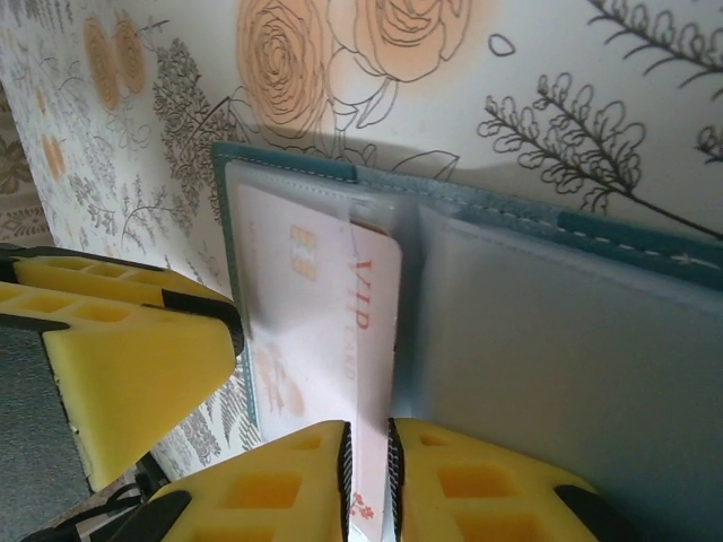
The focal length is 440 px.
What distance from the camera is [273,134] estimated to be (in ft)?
0.380

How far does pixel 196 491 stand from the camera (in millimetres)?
62

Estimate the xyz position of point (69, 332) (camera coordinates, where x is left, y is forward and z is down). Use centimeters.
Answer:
(5.8, 8.5, 1.2)

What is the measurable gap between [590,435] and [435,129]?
0.184ft

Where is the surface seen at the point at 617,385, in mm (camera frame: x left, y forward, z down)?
(-36, 62, 16)

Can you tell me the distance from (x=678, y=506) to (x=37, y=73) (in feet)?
1.333

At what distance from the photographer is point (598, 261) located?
62mm

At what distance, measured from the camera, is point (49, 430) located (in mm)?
87

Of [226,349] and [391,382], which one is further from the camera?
[226,349]

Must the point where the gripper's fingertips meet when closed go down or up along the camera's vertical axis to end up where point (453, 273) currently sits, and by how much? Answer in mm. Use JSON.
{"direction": "up", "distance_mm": 35}

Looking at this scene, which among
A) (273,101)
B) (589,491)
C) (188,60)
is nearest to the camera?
(589,491)

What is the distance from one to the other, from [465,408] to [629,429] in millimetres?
28

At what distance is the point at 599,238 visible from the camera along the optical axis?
6.2 cm

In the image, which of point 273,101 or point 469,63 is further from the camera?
point 273,101

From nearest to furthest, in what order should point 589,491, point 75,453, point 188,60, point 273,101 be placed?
point 589,491, point 75,453, point 273,101, point 188,60

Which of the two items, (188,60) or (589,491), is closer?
(589,491)

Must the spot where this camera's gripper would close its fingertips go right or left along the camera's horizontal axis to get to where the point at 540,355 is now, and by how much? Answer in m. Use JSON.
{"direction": "right", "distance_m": 0.027}

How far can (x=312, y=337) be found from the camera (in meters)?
0.110

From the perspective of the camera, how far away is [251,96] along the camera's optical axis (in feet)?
0.388

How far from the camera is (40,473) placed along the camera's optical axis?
0.088 meters

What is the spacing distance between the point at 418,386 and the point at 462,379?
12 mm

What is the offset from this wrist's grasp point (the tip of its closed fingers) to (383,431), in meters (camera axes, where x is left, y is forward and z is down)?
(-0.003, 0.001, -0.001)

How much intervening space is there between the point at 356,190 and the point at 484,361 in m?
0.041

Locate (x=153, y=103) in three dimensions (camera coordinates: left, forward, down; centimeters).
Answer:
(8.2, 17.0, -6.5)

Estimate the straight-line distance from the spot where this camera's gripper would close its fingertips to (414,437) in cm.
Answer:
1.7

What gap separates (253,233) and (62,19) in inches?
7.86

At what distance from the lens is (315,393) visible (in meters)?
0.115
